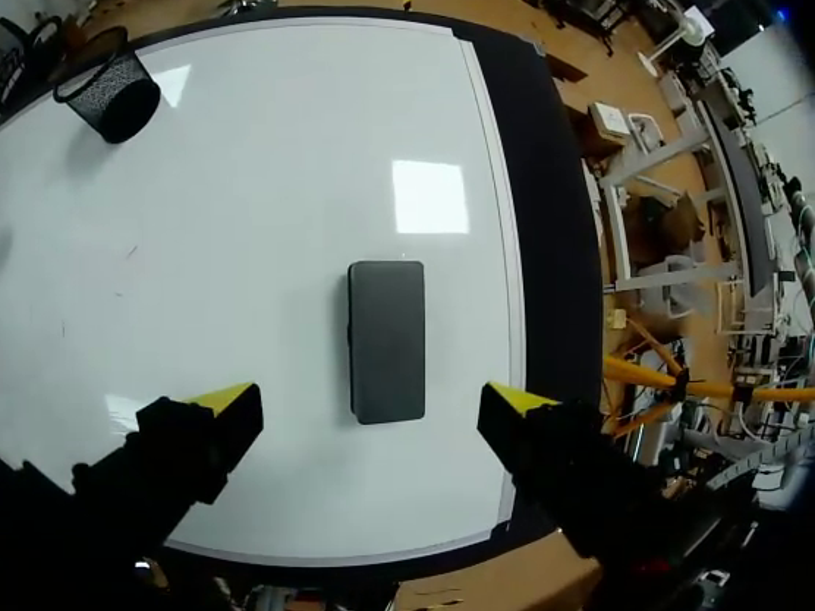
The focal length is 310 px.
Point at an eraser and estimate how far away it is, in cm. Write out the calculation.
Pixel: (389, 340)
Edge pixels: (348, 342), (424, 342)
Span in pixels = 424 - 348 = 76 px
Real span ≈ 4.8 cm
Distance from the camera = focal length * real span / span in pixels = 310 * 4.8 / 76 = 19.6 cm
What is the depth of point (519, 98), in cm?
27.7
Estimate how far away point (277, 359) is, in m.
0.22
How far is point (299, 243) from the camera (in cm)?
23.3
